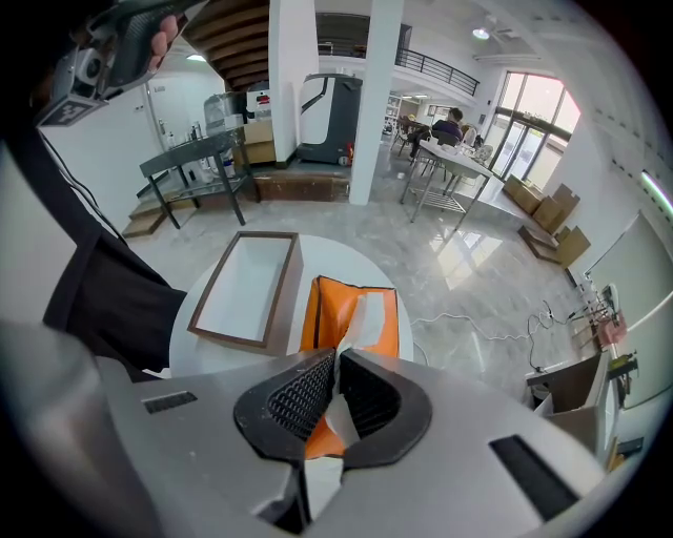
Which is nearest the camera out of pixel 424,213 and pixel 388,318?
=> pixel 388,318
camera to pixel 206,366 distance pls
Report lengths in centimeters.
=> 21.3 cm
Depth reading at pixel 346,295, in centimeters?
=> 12.2 cm
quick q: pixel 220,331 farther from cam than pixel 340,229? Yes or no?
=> no
